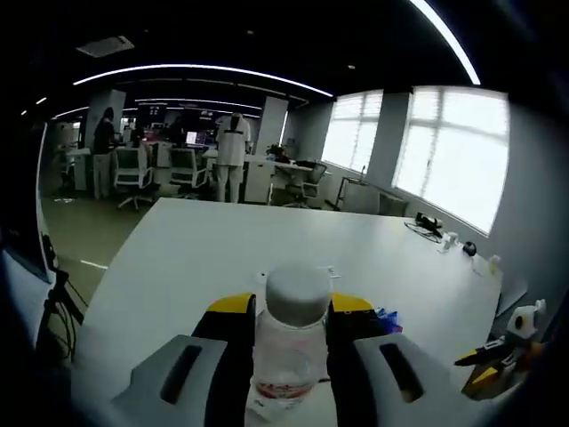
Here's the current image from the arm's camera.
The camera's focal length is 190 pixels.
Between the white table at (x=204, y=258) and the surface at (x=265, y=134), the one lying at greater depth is the surface at (x=265, y=134).
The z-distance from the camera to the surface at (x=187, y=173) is 2.3m.
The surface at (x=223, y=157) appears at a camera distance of 2.5m.
